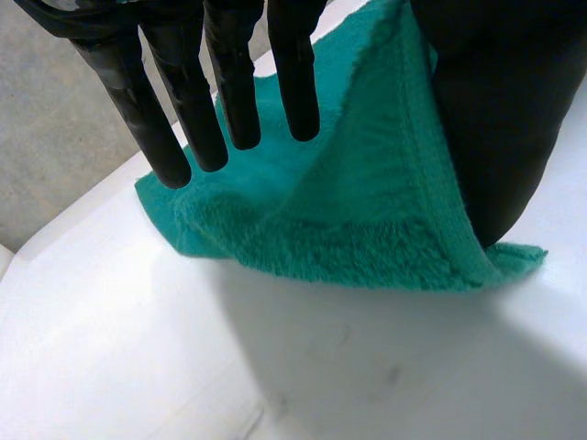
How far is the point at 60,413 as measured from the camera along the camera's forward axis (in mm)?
183

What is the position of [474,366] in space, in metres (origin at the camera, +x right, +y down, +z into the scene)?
(0.051, 0.041, 0.101)

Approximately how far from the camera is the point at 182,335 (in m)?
0.176

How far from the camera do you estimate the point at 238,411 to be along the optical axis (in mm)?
131

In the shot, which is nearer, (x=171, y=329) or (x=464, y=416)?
(x=464, y=416)

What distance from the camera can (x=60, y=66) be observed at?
0.521 metres

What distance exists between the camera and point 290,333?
14.3cm

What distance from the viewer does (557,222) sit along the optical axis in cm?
11.9

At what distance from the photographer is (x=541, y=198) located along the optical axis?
0.422ft

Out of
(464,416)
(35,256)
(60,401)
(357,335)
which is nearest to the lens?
(464,416)

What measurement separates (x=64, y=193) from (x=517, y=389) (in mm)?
661

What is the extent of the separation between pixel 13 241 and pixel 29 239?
23 mm

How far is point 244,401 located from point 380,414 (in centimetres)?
5.2

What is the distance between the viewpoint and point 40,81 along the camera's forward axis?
0.518 meters

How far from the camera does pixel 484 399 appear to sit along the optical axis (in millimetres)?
94

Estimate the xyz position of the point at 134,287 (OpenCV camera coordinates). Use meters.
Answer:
(-0.107, 0.043, 0.239)

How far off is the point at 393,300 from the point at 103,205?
16.82 inches

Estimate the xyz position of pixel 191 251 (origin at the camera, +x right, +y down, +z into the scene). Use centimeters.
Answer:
(-6.5, 1.8, 22.6)

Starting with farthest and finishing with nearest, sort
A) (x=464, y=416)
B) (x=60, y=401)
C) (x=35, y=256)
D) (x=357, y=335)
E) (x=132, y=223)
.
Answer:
1. (x=35, y=256)
2. (x=132, y=223)
3. (x=60, y=401)
4. (x=357, y=335)
5. (x=464, y=416)

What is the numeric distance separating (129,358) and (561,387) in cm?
18.3

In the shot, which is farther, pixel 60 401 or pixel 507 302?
pixel 60 401

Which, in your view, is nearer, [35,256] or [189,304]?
[189,304]

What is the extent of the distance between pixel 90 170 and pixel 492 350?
63.5 centimetres
